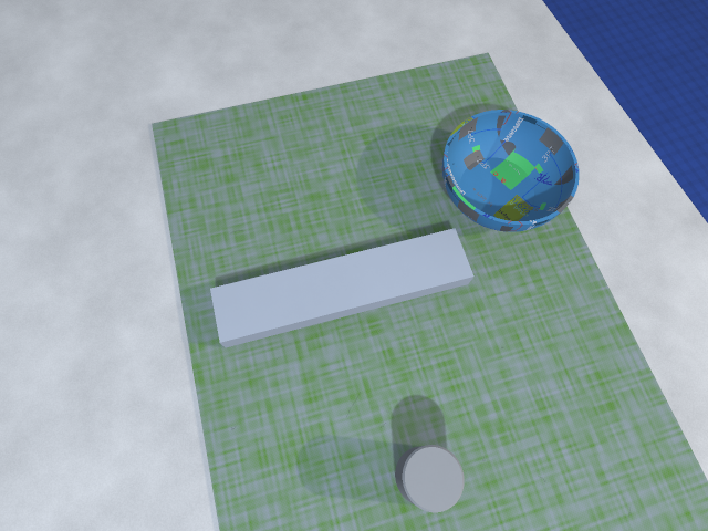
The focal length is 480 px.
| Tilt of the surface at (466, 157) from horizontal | 44 deg |
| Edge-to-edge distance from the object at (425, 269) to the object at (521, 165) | 0.01 m |
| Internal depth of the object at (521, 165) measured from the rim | 0.03 m |
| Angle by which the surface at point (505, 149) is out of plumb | 46 deg |
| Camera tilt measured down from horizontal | 68 deg |
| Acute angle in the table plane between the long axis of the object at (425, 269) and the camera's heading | 71 deg |
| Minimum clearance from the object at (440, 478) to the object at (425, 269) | 0.08 m |
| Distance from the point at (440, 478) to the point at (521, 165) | 0.21 m |
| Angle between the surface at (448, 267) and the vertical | 90 deg |
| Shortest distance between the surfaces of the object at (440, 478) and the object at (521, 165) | 0.13 m |
